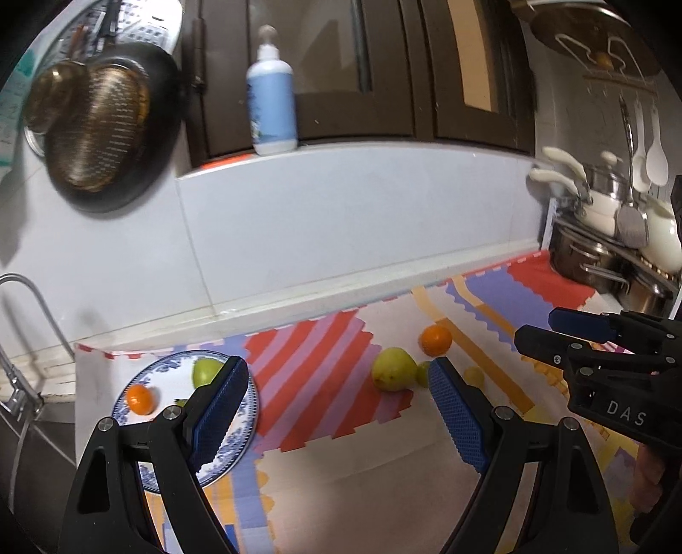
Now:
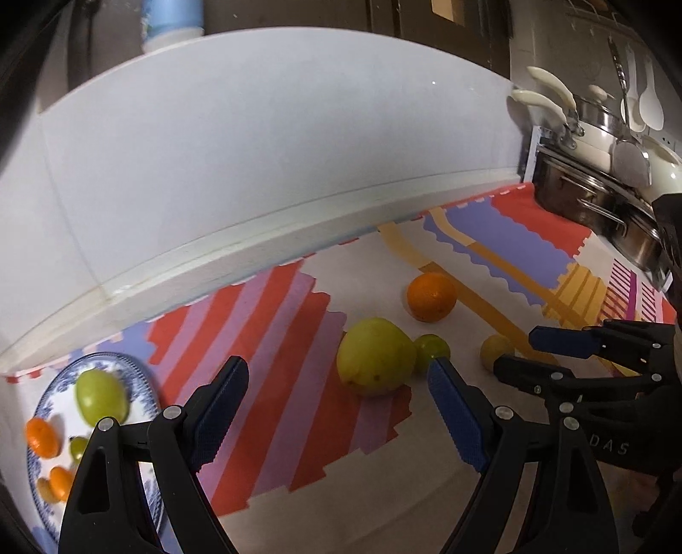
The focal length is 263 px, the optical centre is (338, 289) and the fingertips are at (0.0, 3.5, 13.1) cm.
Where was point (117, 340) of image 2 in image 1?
[218, 344]
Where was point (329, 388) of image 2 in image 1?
[364, 386]
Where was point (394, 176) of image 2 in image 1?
[427, 253]
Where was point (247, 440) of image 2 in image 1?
[311, 410]
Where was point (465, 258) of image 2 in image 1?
[471, 316]
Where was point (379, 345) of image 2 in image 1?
[395, 360]
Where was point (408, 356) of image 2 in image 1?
[411, 369]
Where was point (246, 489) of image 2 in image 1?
[305, 436]
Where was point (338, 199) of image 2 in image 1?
[386, 269]
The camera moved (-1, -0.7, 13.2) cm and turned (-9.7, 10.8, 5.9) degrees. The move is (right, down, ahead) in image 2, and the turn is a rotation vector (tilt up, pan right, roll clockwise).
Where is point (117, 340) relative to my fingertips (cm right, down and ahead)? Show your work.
Match in image 1: (218, 344)
Lens distortion: too large to triangulate
Depth by eye: about 19.1 cm
Right of the camera: about -22.3 cm
Down from the camera: about 5.1 cm
From the fingertips = (right, down, depth) - fingertips = (-22.3, 5.1, 19.1) - (0.0, 3.5, 13.1) = (-22.3, 1.6, 6.0) cm
Between the fingers? no
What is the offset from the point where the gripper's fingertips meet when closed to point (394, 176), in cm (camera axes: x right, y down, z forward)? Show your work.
Match in image 1: (427, 253)
Lens distortion: too large to triangulate
Depth by eye: about 29.4 cm
Right of the camera: about 6.8 cm
Down from the camera: about -13.8 cm
From the fingertips = (right, down, depth) - fingertips = (6.8, -13.8, 29.4) - (0.0, 3.5, 13.1) = (6.8, -17.3, 16.3) cm
Between the fingers? no
